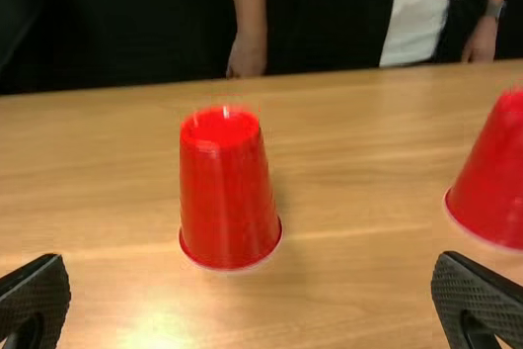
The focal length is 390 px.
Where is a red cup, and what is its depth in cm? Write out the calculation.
Pixel: (230, 222)
Edges: (230, 108), (230, 269)
Apparent size = 269 - 108 = 161 px
Actual size ≈ 13.4 cm
Depth = focal length · actual size / apparent size = 390 · 13.4 / 161 = 32.5 cm
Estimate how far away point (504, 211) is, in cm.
31.4
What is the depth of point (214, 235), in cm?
30.9
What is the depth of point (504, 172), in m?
0.306
